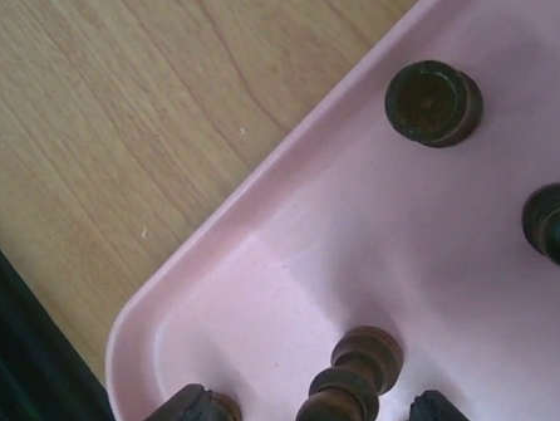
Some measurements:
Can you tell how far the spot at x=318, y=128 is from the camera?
11.0 cm
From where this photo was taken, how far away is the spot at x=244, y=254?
13.3 cm
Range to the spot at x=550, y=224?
8.0 cm
